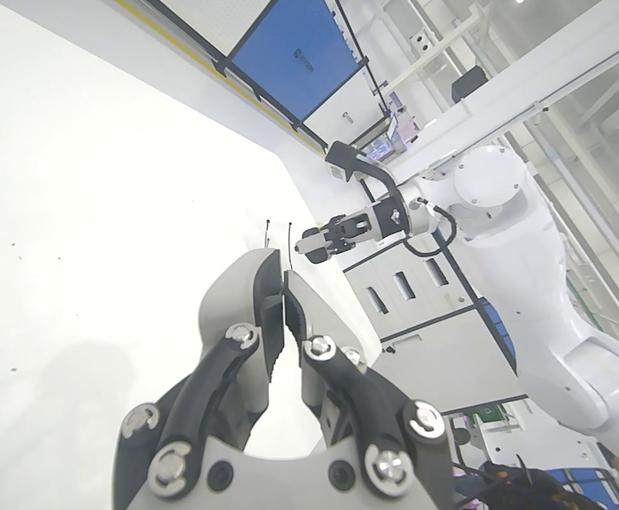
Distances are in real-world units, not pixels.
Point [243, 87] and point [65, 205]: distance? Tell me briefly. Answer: 2.9 metres
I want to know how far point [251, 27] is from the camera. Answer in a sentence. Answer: It's 2.1 metres away.
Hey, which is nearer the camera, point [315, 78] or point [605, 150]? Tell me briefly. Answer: Point [315, 78], I think.
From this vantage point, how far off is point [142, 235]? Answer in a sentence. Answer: Point [142, 235] sits about 0.3 metres away.
